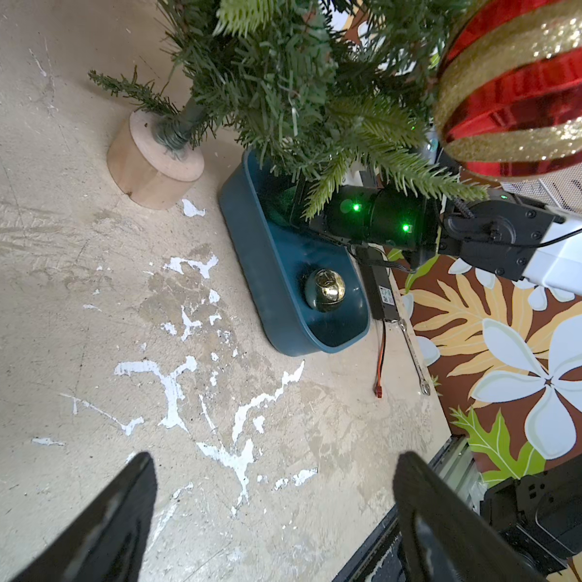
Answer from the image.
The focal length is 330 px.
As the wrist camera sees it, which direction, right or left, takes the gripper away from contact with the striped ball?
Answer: left
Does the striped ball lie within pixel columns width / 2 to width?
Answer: yes
